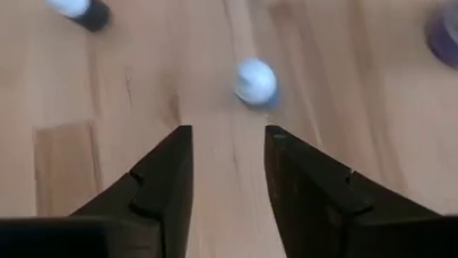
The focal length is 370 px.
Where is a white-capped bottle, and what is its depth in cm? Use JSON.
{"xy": [256, 82], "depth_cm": 14.3}
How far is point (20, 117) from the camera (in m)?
0.209
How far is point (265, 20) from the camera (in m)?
0.187
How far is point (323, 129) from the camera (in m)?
0.170
